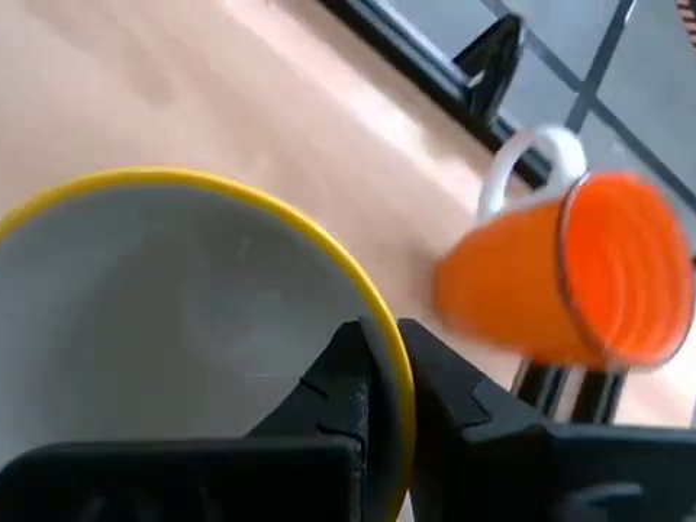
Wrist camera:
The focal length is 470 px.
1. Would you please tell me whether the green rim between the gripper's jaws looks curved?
It's curved, but yellow, not green.
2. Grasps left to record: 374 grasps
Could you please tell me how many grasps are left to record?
There are 374 grasps left to record.
3. Distance to the surface at 398,164 exceeds distance to the yellow-rimmed mug at 154,334 by how much, in millimetres? Just the number.
173
4. How far does the camera sit from the orange mug at 587,268, in millimetres? Just the number.
244
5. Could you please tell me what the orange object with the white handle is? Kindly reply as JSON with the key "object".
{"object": "mug"}
6. How far into the scene is the surface at 495,229, counting from the camera, in millimetres? Just the number.
229
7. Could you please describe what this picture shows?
A black gripper holds the yellow rim of a round container with a pale interior, with an orange mug lying nearby on a light wood-toned surface and grey tiles beyond.
